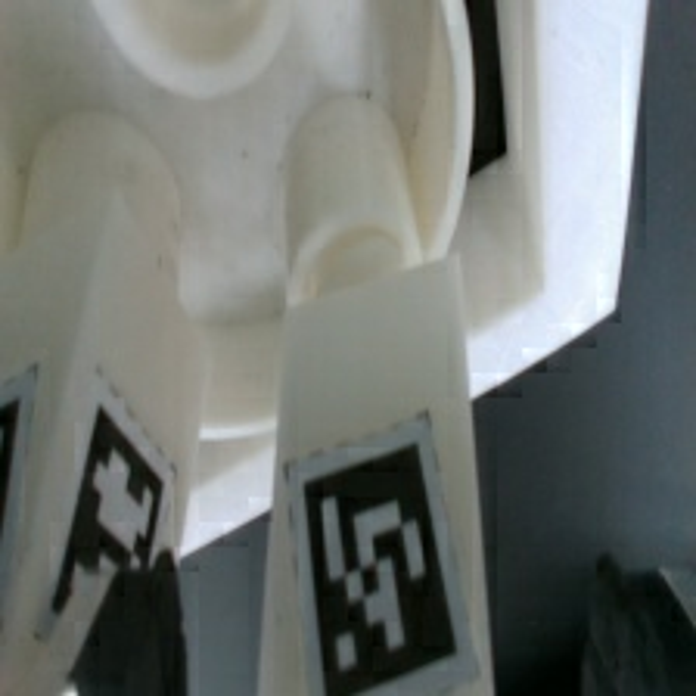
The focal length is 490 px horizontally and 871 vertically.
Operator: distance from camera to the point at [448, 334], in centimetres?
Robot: 9.2 centimetres, roughly.
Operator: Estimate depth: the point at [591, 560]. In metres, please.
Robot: Close to 0.320 metres.
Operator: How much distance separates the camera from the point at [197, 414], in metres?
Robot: 0.113 metres or so.
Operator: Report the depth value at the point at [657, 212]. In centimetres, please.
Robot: Somewhere near 16.7 centimetres.
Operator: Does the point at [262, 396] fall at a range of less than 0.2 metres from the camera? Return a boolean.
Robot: True
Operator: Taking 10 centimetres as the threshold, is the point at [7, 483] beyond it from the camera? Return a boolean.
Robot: False
